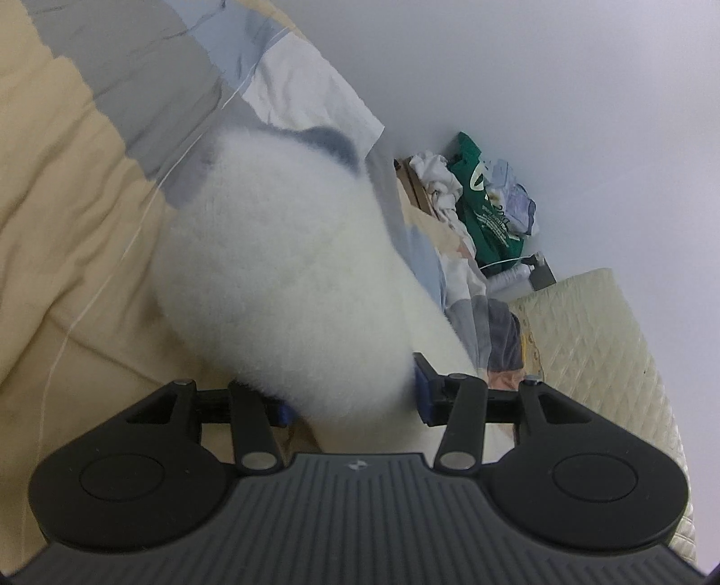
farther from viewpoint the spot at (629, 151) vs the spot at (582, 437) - The spot at (629, 151)
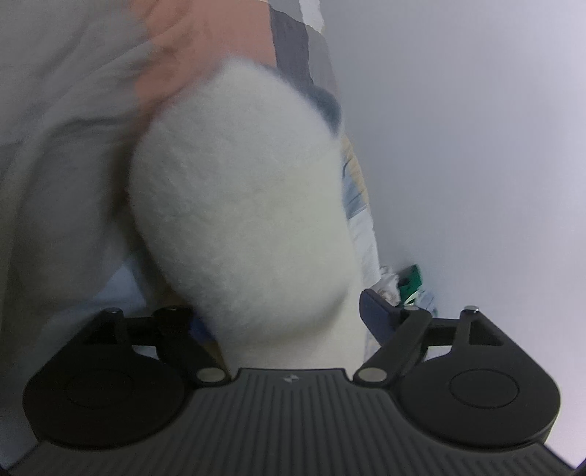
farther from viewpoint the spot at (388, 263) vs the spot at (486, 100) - The spot at (388, 263)
